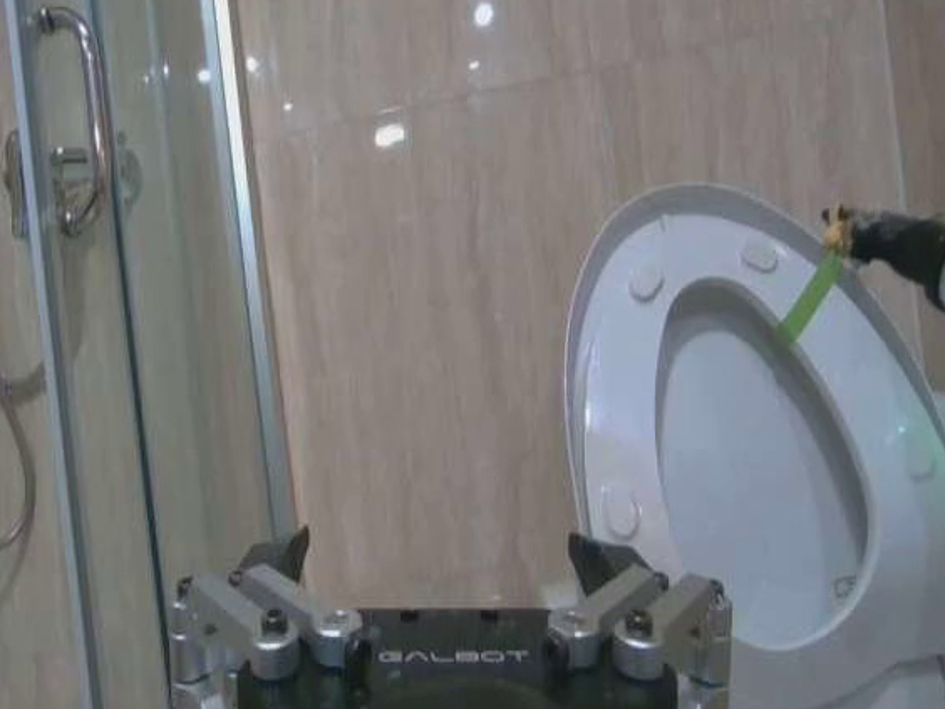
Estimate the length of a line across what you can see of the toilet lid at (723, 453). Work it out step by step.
Physical size ~ 37.5 cm
Opposite edges: (580, 516), (917, 369)
Size in the image = sqrt((917 - 580)**2 + (516 - 369)**2) = 368 px
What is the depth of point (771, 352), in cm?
64.3
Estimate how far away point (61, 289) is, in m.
0.488
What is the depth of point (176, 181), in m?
0.742
